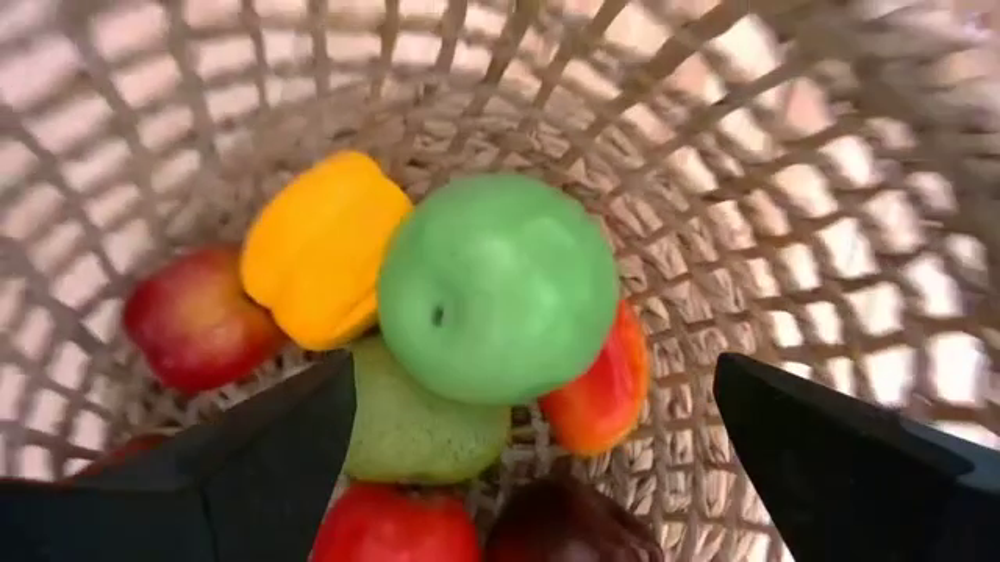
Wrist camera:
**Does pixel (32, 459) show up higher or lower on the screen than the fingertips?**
In the frame, pixel (32, 459) appears lower than the fingertips.

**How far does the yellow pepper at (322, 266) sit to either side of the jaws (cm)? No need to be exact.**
8 centimeters to the left or so.

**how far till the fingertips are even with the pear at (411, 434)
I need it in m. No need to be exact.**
Looks like 0.07 meters.

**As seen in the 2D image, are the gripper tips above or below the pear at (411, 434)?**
In the 2D image, the gripper tips are above the pear at (411, 434).

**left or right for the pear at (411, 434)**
Left, no doubt.

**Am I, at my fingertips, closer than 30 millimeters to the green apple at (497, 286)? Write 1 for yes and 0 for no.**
0

